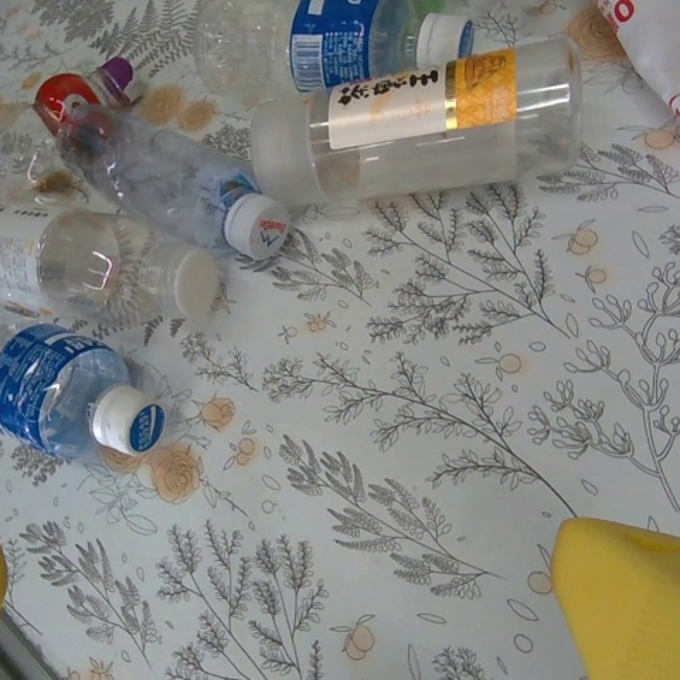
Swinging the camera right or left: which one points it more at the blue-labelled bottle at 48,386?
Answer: Left
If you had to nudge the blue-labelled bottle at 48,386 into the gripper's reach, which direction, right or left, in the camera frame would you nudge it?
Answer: Right
